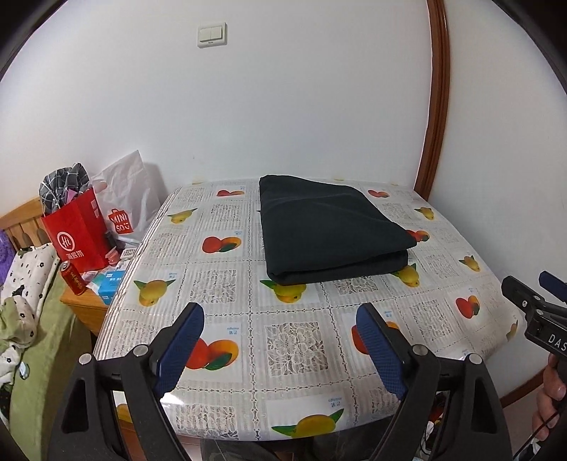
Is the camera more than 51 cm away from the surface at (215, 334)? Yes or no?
No
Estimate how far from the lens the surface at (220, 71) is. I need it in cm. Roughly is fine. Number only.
48
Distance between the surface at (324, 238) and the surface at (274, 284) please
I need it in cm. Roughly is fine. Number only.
12
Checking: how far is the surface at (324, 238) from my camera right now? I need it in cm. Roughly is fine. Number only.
37
